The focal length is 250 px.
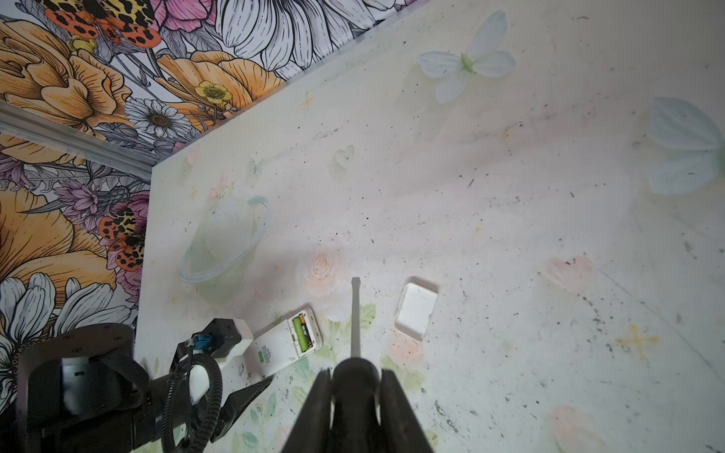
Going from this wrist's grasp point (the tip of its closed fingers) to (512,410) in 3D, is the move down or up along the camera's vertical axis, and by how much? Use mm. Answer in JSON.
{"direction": "down", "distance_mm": 99}

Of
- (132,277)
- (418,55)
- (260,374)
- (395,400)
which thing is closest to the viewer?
(395,400)

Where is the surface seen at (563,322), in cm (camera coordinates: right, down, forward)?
(19.0, 7.1, 23.0)

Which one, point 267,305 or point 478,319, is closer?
point 478,319

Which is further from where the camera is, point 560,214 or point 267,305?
point 267,305

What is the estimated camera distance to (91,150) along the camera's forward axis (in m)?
0.60

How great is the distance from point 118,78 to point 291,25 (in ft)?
1.11

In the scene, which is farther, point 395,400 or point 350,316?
point 350,316

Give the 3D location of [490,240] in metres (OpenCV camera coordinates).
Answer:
(0.143, 0.001, 0.268)

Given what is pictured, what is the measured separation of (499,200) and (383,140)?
0.542 feet

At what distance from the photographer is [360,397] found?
3.04 inches

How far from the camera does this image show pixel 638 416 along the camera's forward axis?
0.20m

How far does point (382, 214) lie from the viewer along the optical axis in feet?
1.09

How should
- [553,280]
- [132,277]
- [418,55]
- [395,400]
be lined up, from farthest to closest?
1. [132,277]
2. [418,55]
3. [553,280]
4. [395,400]

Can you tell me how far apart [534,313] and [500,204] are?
10.6 centimetres

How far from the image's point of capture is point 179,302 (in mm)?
521

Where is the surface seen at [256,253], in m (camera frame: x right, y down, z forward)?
(-0.169, 0.022, 0.434)

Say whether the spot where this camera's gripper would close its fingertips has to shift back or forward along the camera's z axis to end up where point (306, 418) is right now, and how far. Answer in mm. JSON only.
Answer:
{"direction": "back", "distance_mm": 32}

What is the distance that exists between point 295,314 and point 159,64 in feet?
1.54

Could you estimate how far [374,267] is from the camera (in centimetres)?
32.7

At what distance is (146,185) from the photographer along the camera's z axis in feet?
2.31

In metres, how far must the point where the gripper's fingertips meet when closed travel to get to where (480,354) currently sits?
0.21

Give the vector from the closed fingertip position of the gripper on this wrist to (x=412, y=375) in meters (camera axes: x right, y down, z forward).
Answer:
(0.065, 0.092, 0.190)

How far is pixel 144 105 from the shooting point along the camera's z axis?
0.52m

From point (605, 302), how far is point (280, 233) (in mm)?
397

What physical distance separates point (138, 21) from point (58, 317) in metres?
0.56

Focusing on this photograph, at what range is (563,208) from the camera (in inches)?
9.58
